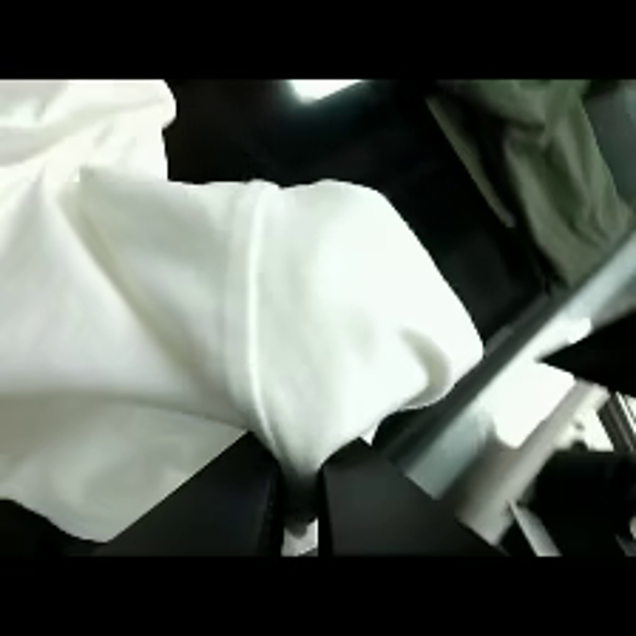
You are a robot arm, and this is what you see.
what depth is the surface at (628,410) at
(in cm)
~78 centimetres
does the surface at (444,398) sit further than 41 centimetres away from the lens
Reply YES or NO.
YES
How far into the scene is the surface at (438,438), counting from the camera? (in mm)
~610 millimetres
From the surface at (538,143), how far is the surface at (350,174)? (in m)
~0.24 metres
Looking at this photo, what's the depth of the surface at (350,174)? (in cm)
~59 centimetres
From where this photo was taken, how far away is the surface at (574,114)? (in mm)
~754 millimetres
